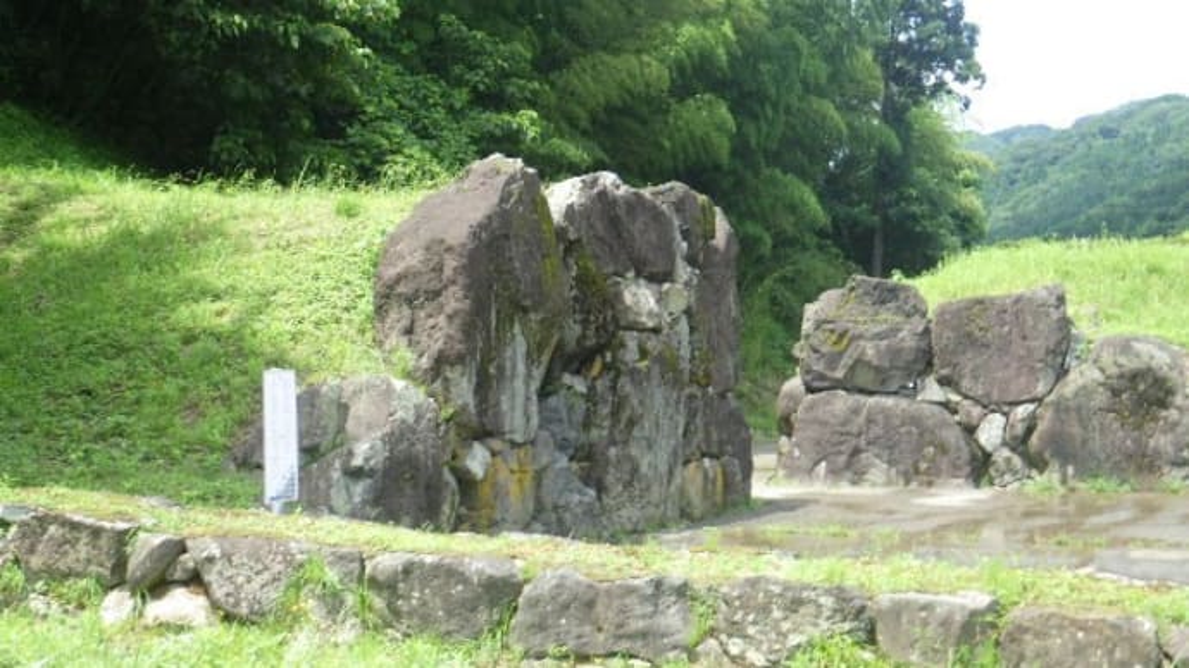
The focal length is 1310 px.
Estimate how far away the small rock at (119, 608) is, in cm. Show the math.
Opposite edges: (99, 606), (136, 606)
Actual span: about 13.6 cm
Apparent span = 136 - 99 = 37 px
Distance = focal length * actual span / apparent span = 1310 * 13.6 / 37 = 481.5 cm
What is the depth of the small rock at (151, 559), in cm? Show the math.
Opposite edges: (173, 535), (130, 590)
Actual span: about 25.6 cm
Apparent span = sqrt((173 - 130)^2 + (590 - 535)^2) = 70 px
Distance = focal length * actual span / apparent span = 1310 * 25.6 / 70 = 479.1 cm
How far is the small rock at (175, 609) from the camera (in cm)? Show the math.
Opposite edges: (141, 616), (218, 617)
Actual span: about 27.9 cm
Apparent span = sqrt((218 - 141)^2 + (617 - 616)^2) = 77 px
Distance = focal length * actual span / apparent span = 1310 * 27.9 / 77 = 474.7 cm
